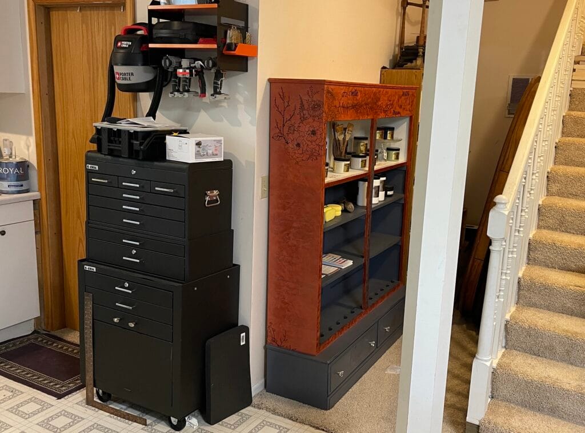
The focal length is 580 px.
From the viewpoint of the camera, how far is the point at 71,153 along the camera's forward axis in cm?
354

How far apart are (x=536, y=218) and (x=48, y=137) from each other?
9.83 feet

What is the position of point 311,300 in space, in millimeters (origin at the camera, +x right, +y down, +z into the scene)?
(97, 430, 2936)

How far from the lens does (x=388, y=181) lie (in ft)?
13.4

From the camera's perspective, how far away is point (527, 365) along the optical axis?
2777mm

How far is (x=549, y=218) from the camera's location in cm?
343

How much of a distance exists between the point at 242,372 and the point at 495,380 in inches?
48.5

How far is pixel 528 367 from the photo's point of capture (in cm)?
277

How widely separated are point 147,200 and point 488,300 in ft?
5.33

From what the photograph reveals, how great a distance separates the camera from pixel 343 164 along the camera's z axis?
3.25 meters

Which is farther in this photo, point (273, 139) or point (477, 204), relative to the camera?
point (477, 204)

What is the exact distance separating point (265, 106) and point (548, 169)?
1.94 m

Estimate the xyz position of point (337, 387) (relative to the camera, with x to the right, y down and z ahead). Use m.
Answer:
(0.24, 0.91, 3.06)

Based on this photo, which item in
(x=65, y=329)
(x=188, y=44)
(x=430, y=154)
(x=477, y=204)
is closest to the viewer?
(x=430, y=154)

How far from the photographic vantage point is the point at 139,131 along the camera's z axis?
2600mm

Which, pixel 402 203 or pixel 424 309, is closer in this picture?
pixel 424 309

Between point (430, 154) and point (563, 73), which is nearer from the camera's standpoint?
point (430, 154)

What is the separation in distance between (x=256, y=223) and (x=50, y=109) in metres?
1.61

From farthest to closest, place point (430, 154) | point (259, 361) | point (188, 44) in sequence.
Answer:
point (259, 361), point (188, 44), point (430, 154)

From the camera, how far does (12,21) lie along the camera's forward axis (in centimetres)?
343

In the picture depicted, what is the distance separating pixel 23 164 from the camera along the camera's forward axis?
11.5 feet

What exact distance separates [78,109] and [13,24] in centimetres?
63

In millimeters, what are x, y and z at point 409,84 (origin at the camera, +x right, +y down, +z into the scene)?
(816, -922, 4035)
